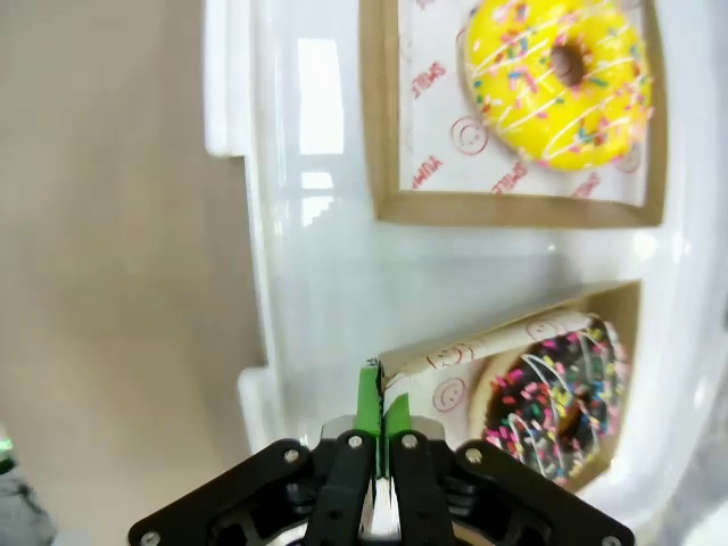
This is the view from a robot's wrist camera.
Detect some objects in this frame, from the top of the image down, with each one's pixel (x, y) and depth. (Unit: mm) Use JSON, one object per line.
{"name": "yellow donut with sprinkles", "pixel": [567, 84], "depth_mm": 144}
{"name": "white plastic tray", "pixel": [338, 287], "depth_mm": 192}
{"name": "chocolate donut with sprinkles", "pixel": [552, 405], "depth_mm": 168}

